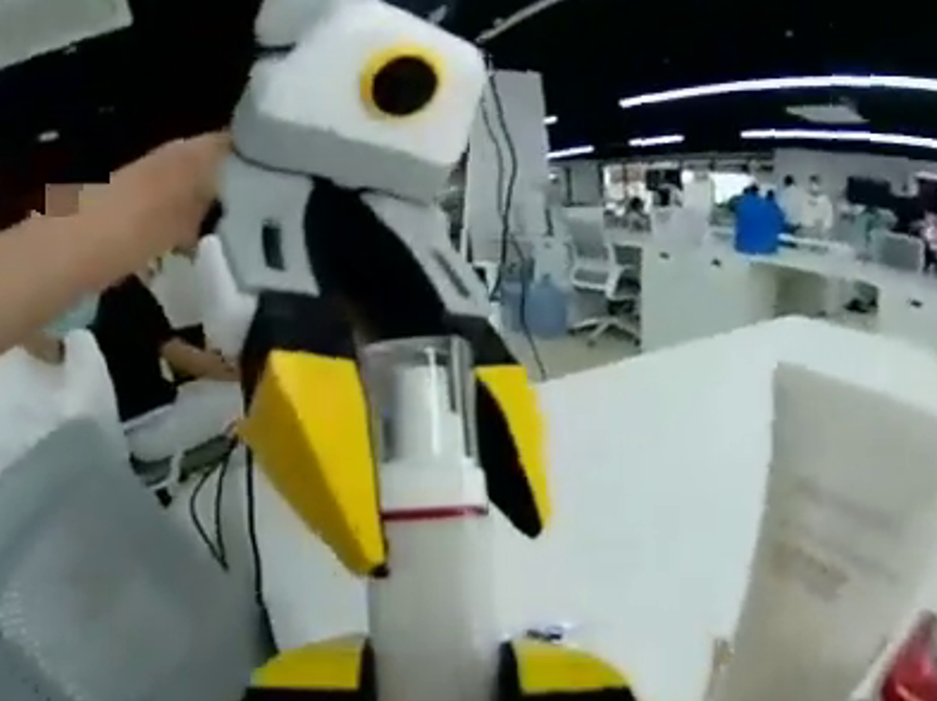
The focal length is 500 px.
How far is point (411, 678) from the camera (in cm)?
9.5
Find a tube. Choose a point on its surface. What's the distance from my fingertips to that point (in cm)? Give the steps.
Where the fingertips would meet: at (488, 621), depth ~ 12.8 cm
Tube: at (437, 635), depth ~ 9.7 cm
Ahead = object depth - fingertip depth = 9.7 - 12.8 = -3.1 cm
Right of the fingertips ~ -1.3 cm
Down from the fingertips ~ -1.0 cm
Straight-line distance = sqrt(ahead**2 + right**2 + down**2) = sqrt((-3.1)**2 + (-1.3)**2 + (-1.0)**2) = 3.5 cm
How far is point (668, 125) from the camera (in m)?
4.387
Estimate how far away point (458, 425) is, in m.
0.111
